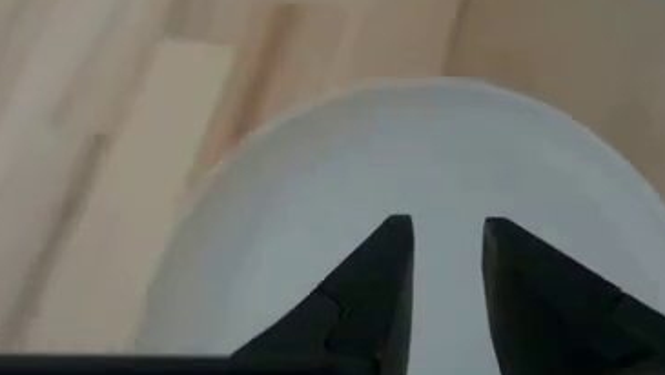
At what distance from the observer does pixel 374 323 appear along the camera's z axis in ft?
0.222

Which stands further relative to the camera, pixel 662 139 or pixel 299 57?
pixel 299 57

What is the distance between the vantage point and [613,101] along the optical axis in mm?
204

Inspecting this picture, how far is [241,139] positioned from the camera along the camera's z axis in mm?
247

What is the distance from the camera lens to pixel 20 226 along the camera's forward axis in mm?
266

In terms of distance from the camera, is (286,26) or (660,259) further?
(286,26)

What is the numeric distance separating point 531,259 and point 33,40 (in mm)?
287

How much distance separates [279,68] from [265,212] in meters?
0.062

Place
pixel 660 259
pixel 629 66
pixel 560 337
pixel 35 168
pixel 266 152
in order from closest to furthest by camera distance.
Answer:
pixel 560 337 → pixel 660 259 → pixel 629 66 → pixel 266 152 → pixel 35 168

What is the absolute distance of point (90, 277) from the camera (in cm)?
24.9

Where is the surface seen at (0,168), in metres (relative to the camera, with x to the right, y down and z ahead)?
(-0.146, -0.009, 0.279)

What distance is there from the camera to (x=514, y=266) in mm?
83

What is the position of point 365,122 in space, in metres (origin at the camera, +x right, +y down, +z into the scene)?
(0.013, -0.026, 0.232)

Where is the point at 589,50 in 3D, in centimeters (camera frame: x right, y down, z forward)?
(9.8, -5.2, 21.2)

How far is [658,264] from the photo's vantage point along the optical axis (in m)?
0.185

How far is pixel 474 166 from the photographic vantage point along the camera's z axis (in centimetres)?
21.4

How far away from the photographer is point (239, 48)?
0.855 ft

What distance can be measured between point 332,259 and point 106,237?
9.6 cm

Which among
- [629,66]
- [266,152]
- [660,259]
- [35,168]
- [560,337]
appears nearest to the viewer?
[560,337]

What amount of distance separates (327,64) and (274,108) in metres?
0.028

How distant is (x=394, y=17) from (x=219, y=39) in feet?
0.260

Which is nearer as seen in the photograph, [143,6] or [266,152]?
[266,152]

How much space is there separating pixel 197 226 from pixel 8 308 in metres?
0.085
